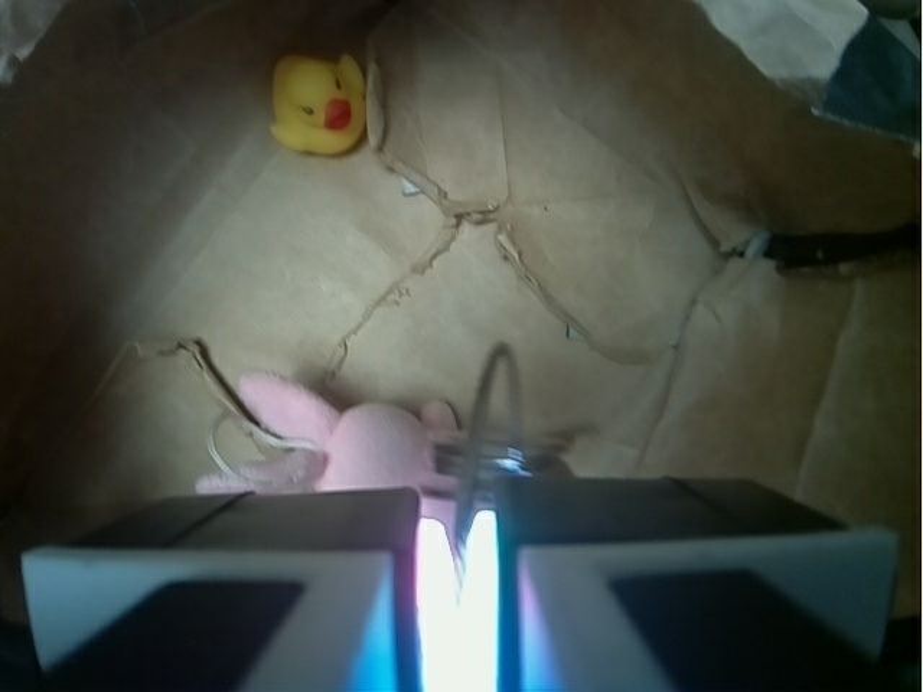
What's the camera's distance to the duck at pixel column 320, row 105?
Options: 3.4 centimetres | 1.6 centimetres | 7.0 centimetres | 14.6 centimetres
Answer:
14.6 centimetres
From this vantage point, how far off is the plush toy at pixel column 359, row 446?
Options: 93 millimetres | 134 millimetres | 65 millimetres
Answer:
134 millimetres
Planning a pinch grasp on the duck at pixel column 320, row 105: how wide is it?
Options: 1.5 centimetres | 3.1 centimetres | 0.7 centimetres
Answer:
3.1 centimetres
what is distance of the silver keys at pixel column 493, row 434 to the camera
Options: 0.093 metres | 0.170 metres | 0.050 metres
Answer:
0.170 metres
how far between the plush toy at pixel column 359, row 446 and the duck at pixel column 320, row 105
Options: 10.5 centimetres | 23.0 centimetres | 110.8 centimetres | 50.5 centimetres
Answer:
10.5 centimetres
